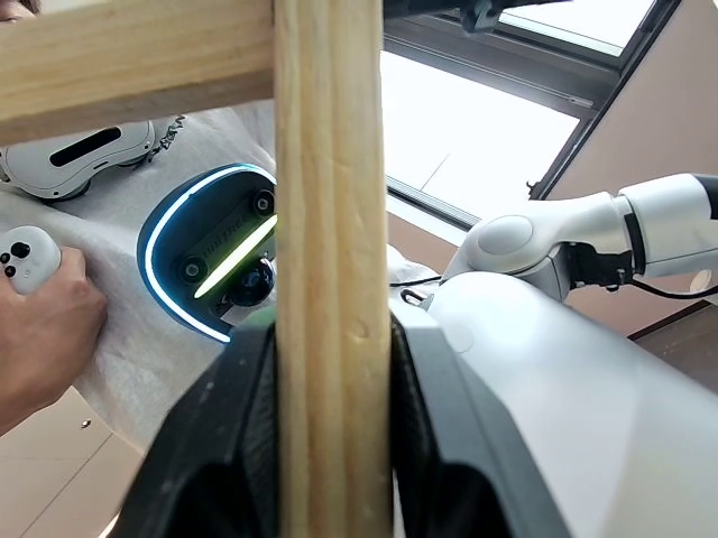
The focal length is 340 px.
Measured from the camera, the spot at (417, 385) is 0.063 meters away.
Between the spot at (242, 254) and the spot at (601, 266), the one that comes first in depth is the spot at (242, 254).
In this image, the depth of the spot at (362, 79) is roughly 0.079 meters.
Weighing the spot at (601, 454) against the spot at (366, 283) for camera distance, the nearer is the spot at (366, 283).
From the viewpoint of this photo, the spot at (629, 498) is 0.162 meters away.
